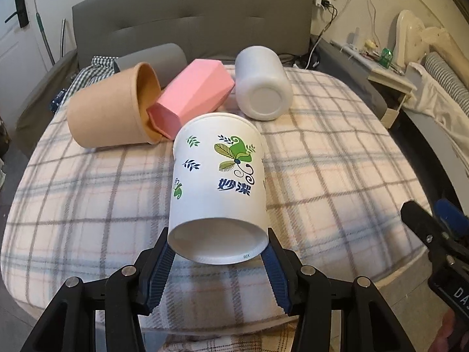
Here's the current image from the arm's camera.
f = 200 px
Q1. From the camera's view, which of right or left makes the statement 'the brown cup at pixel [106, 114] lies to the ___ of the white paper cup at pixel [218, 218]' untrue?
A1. right

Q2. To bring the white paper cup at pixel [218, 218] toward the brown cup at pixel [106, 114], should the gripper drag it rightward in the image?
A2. no

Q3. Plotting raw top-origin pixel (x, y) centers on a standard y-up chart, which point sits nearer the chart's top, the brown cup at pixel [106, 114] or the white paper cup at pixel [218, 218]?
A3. the white paper cup

